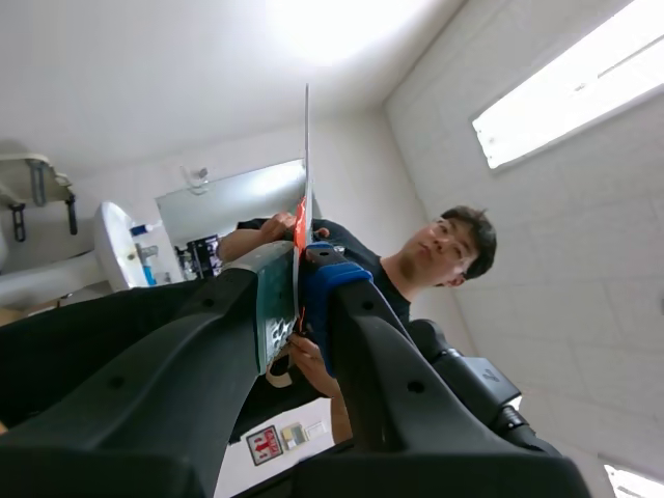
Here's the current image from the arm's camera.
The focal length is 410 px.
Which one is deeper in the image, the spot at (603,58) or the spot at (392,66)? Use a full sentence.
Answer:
Of the spot at (392,66) and the spot at (603,58), the more distant from the viewpoint is the spot at (392,66).
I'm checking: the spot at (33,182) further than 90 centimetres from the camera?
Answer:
yep
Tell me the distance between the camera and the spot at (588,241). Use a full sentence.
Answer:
In camera coordinates, the spot at (588,241) has a depth of 162 centimetres.
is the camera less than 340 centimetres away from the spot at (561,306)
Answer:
yep
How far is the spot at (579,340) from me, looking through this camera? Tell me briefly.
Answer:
The spot at (579,340) is at a depth of 186 centimetres.
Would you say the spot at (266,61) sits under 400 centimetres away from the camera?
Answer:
yep
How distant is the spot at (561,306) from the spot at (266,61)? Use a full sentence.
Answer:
Measured point to point, the spot at (266,61) and the spot at (561,306) are 174 centimetres apart.
